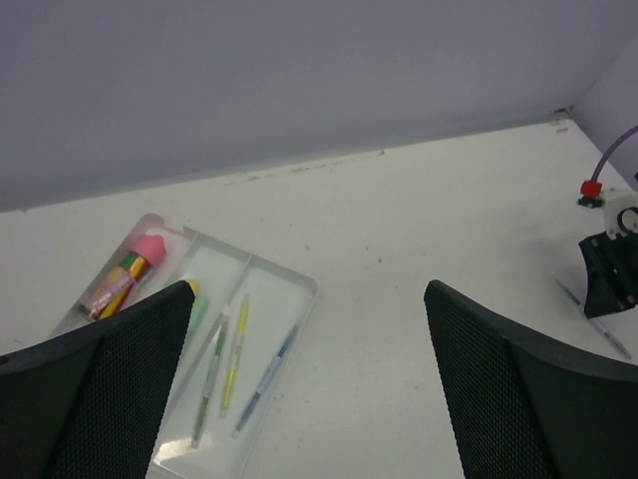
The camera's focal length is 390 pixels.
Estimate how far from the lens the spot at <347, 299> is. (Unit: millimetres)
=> 539 millimetres
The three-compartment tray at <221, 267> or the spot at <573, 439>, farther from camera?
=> the three-compartment tray at <221, 267>
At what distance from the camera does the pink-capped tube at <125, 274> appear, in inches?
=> 18.7 inches
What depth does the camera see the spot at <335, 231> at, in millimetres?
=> 593 millimetres
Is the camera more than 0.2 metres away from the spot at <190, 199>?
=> yes
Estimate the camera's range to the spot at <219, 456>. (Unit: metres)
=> 0.425 metres
